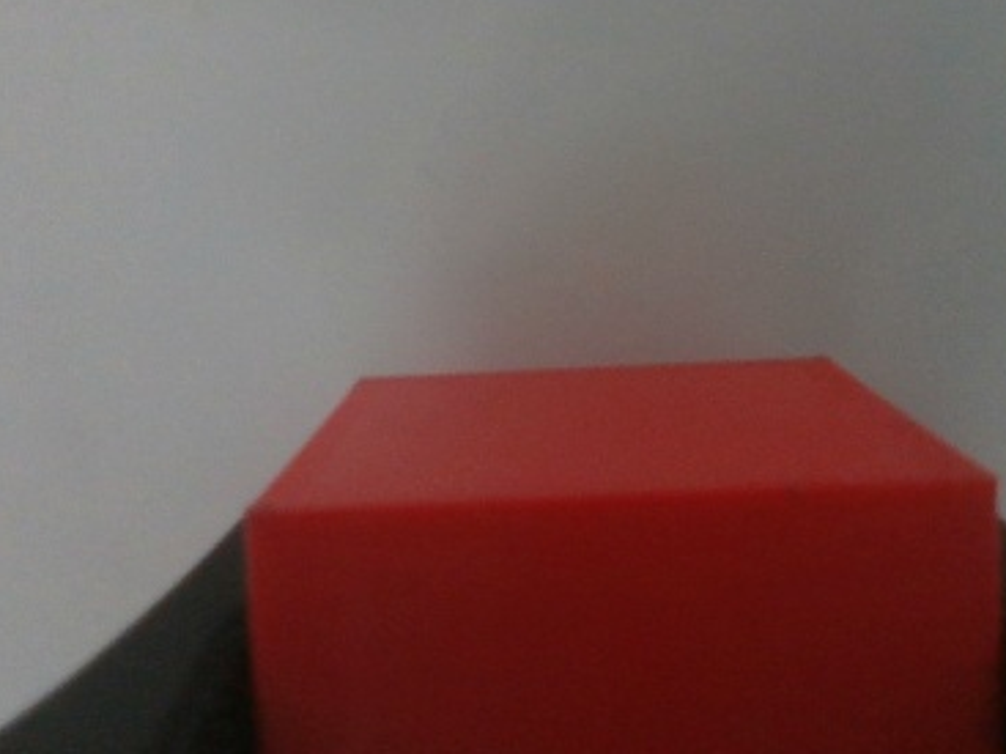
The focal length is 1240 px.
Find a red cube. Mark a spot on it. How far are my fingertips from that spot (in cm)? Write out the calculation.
Where the fingertips would meet: at (617, 565), depth ≈ 11.9 cm
Red cube: at (609, 560), depth ≈ 9.3 cm
Ahead = object depth - fingertip depth = 9.3 - 11.9 = -2.6 cm
Right of the fingertips ≈ -0.1 cm
Down from the fingertips ≈ -0.7 cm
Total distance = sqrt(ahead^2 + right^2 + down^2) = sqrt((-2.6)^2 + (-0.1)^2 + (-0.7)^2) = 2.7 cm
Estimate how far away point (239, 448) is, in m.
0.15
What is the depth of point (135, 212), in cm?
14.8
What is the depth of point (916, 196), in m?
0.15
